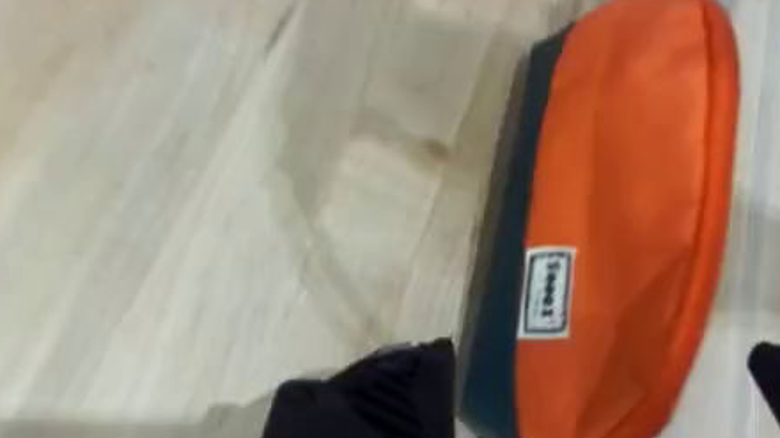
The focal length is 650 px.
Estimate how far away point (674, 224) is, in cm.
21.6
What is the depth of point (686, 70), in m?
0.234
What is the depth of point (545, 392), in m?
0.227
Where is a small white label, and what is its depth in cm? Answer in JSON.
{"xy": [546, 282], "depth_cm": 23.7}
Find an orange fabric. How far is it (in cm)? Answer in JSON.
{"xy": [630, 201], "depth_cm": 22.7}
